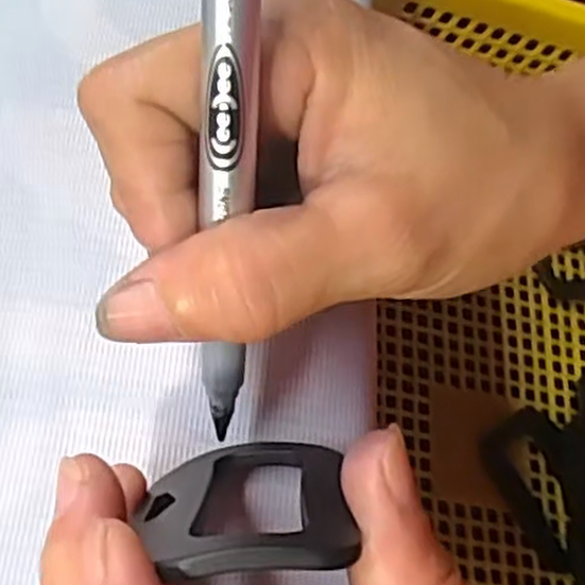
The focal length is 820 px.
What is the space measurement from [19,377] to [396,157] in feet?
0.333

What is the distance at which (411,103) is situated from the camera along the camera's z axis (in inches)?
6.06

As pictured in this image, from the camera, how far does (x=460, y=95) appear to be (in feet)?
0.519

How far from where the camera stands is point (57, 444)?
7.30 inches

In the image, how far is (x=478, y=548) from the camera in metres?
0.352

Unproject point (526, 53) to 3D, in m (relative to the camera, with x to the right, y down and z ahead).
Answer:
(0.092, -0.096, 0.337)

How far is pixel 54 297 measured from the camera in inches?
7.77

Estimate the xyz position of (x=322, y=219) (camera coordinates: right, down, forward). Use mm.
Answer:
(5, -13, 147)

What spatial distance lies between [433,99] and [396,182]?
1.9cm

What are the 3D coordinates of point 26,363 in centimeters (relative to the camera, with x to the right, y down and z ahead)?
(-6.4, 1.7, 19.1)

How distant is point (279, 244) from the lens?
144 mm

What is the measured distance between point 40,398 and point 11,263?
0.035m

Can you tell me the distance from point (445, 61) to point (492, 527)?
248 mm

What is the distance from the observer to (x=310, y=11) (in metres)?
0.150

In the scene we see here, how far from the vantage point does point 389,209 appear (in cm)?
14.9

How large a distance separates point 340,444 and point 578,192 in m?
0.075

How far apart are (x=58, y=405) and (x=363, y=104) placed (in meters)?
0.098

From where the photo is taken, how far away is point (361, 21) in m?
0.153
